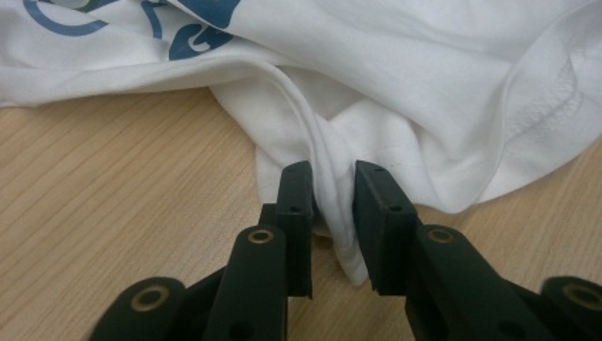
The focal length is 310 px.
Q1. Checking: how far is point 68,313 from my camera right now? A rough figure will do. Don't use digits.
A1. eleven centimetres

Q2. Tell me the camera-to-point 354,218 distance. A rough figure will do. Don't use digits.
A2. ten centimetres

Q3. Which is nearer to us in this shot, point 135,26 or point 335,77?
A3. point 335,77

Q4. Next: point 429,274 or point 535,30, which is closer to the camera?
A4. point 429,274

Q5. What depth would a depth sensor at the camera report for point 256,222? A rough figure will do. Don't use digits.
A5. twelve centimetres

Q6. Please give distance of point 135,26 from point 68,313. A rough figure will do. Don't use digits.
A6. twelve centimetres

